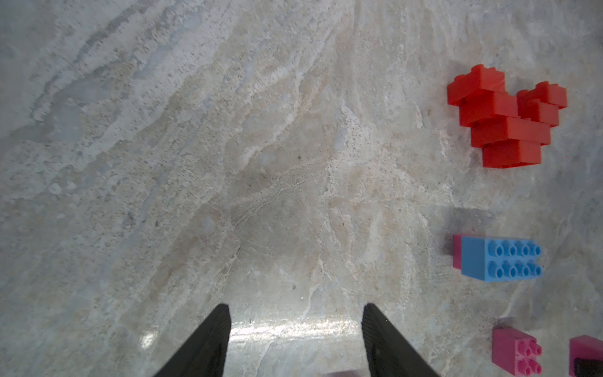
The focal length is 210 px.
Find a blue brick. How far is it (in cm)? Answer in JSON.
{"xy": [497, 259], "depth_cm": 17.3}
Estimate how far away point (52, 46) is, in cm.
12.7
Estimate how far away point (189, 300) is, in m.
0.141
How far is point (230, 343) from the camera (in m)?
0.147
